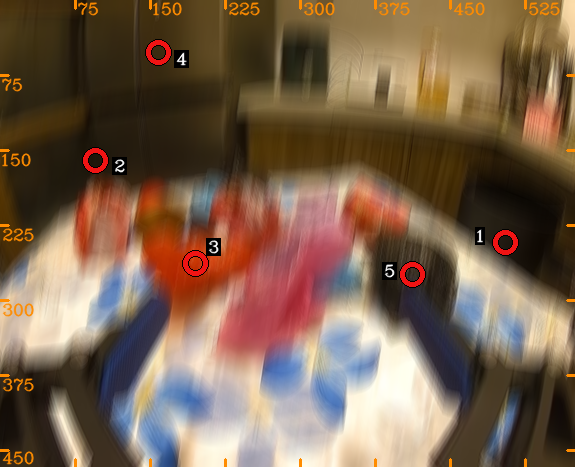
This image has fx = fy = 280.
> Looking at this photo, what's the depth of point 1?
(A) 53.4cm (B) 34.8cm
B
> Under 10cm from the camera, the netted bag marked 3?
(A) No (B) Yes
A
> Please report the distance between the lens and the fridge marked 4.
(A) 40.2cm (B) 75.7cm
B
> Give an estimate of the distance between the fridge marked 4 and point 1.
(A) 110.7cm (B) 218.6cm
A
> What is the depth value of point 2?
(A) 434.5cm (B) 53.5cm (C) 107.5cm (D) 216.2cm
C
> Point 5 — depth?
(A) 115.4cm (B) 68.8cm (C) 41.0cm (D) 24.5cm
D
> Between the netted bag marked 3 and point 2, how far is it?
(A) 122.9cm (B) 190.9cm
A
